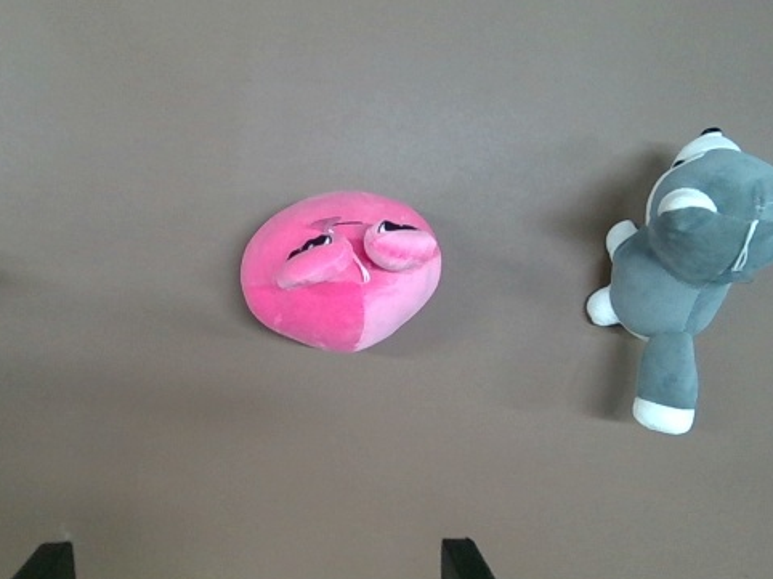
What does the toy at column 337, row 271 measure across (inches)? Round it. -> 7
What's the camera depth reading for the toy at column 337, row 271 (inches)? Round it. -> 19
